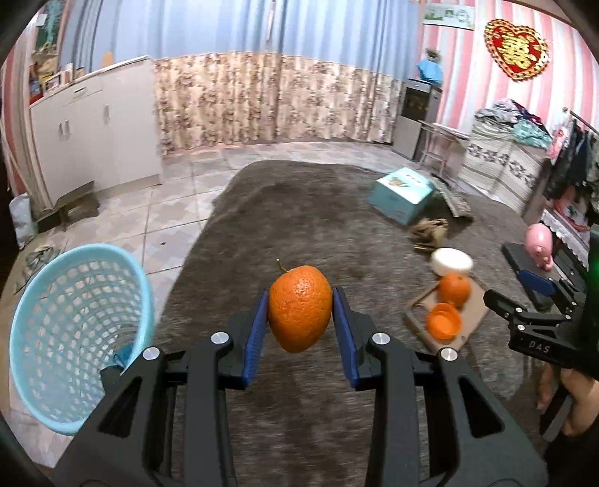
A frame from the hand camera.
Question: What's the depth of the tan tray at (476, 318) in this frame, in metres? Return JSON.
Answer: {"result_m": 0.199}

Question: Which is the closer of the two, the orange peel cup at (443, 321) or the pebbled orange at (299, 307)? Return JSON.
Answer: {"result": "pebbled orange"}

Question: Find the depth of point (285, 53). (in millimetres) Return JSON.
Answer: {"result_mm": 1654}

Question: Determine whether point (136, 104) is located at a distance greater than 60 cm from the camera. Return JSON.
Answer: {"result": true}

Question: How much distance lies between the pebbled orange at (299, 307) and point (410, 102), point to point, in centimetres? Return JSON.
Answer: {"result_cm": 303.7}

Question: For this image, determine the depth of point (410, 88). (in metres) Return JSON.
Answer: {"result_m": 2.134}

